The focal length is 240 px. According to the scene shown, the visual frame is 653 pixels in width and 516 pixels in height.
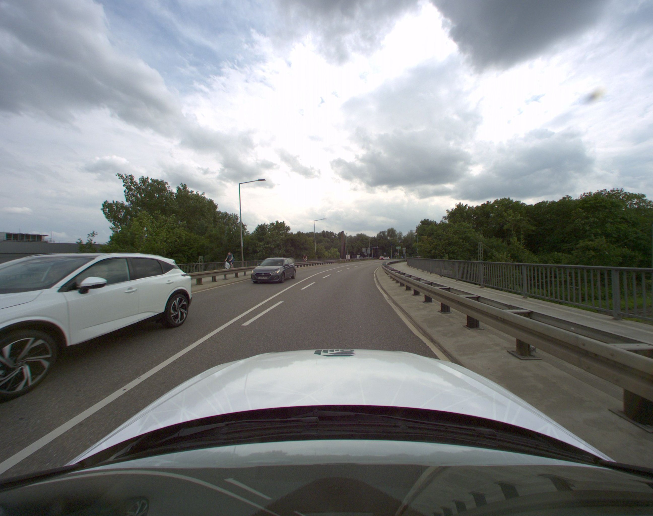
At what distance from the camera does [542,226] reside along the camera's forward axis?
6644cm

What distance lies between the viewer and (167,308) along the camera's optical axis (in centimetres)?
504

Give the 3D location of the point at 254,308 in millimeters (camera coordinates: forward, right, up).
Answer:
(7236, -2258, -1510)

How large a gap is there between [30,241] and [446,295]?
116 m

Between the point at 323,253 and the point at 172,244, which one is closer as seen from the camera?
the point at 172,244

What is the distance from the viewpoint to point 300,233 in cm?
5240

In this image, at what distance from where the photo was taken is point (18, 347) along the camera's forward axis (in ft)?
8.88

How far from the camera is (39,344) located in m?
2.91

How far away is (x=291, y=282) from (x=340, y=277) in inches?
164

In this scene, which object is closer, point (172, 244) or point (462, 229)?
point (172, 244)

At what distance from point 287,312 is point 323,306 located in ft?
4.00

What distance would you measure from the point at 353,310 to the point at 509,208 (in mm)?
82896

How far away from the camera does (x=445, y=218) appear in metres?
76.1

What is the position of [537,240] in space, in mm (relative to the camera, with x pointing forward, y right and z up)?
(71193, 60140, 4674)

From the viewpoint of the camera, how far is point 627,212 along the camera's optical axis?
56.0 m

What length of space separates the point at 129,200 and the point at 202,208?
17207 millimetres

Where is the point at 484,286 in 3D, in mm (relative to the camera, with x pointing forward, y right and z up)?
(9474, 5938, -1132)

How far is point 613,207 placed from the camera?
5406cm

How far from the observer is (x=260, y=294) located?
9654 mm

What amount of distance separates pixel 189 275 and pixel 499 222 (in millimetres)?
78954

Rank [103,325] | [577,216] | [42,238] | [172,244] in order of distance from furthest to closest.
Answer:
[42,238]
[577,216]
[172,244]
[103,325]

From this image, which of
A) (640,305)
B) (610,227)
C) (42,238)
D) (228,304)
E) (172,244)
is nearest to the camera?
(640,305)
